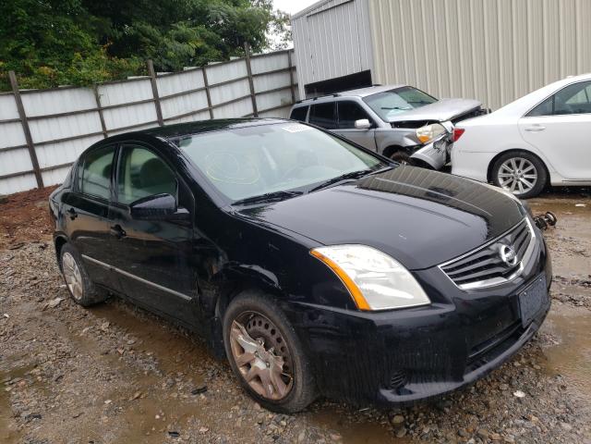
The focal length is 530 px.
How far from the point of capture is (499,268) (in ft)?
8.09

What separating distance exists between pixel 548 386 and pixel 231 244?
5.94 feet

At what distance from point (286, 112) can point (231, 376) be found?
1429 cm

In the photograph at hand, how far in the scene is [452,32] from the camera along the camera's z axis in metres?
10.8

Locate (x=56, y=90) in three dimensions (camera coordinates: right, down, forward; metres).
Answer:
(-5.28, -2.91, 11.63)

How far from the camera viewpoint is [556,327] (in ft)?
10.8

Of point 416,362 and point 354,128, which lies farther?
point 354,128

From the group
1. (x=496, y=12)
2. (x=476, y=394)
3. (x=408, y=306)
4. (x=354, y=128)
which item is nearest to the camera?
(x=408, y=306)

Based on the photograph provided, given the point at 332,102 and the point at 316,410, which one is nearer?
the point at 316,410

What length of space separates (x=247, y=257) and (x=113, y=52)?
1820 centimetres

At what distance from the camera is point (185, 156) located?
3.28 metres

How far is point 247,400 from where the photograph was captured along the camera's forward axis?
2971 millimetres

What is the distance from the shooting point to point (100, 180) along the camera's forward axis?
4090 mm

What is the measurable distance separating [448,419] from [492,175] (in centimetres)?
451

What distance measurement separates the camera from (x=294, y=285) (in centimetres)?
243

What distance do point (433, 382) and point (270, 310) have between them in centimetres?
81

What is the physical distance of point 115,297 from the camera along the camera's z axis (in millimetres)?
4914

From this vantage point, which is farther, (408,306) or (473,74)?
(473,74)

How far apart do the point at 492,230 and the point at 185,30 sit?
19253 millimetres

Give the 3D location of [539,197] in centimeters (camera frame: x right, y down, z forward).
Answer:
(300, -30, 645)

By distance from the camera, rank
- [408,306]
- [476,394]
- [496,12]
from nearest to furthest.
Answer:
[408,306], [476,394], [496,12]

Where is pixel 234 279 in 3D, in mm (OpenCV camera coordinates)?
(-317, 298, 2711)

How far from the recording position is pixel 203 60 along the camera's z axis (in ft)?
66.9
